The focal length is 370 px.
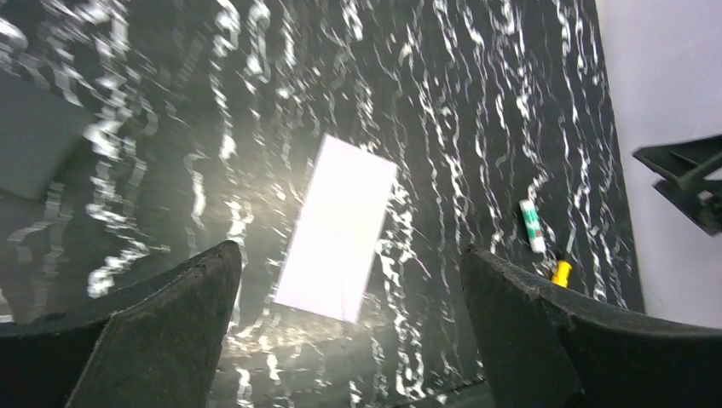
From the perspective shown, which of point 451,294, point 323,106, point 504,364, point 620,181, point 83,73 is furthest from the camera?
point 620,181

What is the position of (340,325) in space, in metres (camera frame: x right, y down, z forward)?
(-0.026, 0.152, 0.459)

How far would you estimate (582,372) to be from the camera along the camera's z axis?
7.1 centimetres

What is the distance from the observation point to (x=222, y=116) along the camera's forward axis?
1.419ft

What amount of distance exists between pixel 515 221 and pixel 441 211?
14.1 cm

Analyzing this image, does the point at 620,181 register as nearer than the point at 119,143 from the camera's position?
No

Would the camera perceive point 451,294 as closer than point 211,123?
No

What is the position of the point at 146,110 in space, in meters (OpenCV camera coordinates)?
(-0.238, -0.104, 0.401)

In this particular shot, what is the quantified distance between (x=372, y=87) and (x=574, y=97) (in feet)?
1.366

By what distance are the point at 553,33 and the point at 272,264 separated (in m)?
0.650

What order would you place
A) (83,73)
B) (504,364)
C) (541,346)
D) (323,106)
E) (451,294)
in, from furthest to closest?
(451,294), (323,106), (83,73), (504,364), (541,346)

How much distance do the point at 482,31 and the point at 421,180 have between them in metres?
0.289

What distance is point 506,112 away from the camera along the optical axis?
0.611 meters

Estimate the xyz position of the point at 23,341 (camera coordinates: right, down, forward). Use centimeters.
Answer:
(-4.9, 2.0, 5.1)

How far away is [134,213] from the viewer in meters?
0.385

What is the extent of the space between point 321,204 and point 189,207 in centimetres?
15.4

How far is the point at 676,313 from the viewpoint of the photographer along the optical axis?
2.243 feet

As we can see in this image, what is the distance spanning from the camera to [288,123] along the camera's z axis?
464 mm

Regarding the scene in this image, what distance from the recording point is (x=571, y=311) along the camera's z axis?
0.081 metres

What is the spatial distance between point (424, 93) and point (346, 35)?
0.140 m

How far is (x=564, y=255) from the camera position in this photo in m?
0.626

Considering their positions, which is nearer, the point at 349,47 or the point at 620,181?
the point at 349,47

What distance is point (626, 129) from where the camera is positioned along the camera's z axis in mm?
724
